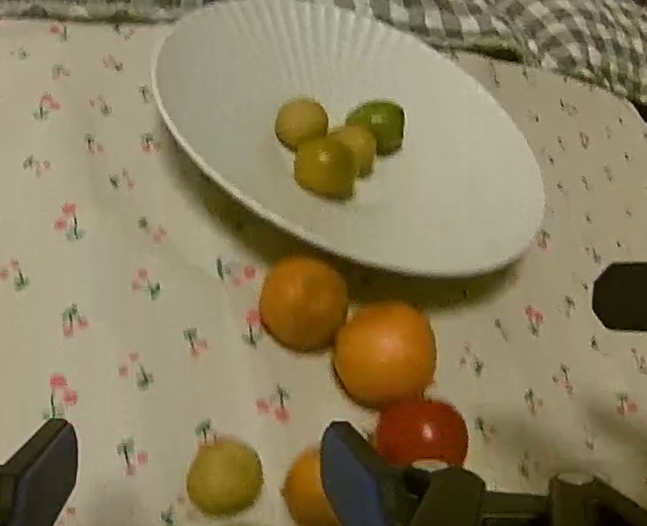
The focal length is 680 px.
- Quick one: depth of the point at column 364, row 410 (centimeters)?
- 27.2 cm
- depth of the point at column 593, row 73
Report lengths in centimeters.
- 55.1 cm
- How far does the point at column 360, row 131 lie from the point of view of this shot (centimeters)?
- 34.6 cm
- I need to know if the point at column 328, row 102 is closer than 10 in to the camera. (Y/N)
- N
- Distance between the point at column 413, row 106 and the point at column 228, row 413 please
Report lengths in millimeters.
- 233 mm
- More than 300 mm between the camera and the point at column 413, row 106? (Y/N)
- Y
